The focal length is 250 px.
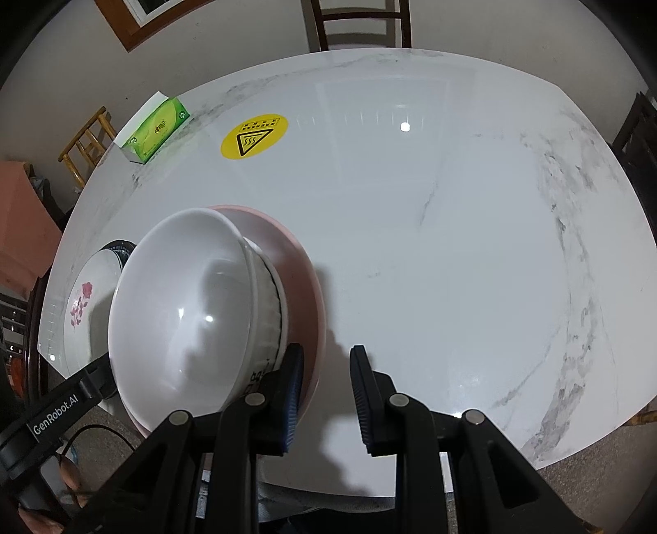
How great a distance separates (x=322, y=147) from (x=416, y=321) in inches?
8.16

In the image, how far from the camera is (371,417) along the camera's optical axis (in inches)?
2.86

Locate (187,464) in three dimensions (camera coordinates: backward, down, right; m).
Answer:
(-0.051, 0.052, -0.039)

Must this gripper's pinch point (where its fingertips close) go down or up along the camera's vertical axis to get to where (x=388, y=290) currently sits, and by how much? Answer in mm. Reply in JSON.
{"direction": "up", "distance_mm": 32}

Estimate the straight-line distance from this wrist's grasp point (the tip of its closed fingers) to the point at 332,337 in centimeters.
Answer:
5.5

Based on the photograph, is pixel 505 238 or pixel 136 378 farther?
pixel 505 238

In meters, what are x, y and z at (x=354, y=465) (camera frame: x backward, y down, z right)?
(-0.148, 0.132, 0.022)

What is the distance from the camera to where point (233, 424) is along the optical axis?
0.06 m

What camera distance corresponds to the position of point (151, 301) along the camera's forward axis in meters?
0.14

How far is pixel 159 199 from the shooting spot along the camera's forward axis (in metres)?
0.28

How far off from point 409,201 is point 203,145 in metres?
0.31

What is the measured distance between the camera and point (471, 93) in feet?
0.84

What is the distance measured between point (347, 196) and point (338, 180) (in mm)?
23

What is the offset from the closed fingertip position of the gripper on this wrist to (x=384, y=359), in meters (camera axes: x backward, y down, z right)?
(-0.042, 0.017, 0.042)

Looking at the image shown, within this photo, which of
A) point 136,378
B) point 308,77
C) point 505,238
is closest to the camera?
point 136,378

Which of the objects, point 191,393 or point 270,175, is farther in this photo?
point 270,175

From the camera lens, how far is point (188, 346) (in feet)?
0.49

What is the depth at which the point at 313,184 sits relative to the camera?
0.770ft

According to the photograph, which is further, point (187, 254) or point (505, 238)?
point (505, 238)

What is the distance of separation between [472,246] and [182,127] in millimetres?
501

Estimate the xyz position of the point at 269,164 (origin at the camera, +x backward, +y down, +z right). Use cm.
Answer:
(-25.8, -13.5, -6.2)

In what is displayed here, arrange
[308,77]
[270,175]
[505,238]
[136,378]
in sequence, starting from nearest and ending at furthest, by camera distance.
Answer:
[136,378] → [505,238] → [270,175] → [308,77]

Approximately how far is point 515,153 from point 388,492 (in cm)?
37.2

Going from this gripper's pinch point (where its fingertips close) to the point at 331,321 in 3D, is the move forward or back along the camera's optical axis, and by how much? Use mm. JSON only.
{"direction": "forward", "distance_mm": 58}

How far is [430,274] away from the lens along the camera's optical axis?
0.607 feet

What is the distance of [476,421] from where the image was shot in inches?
2.40

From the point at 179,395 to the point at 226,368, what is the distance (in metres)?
0.04
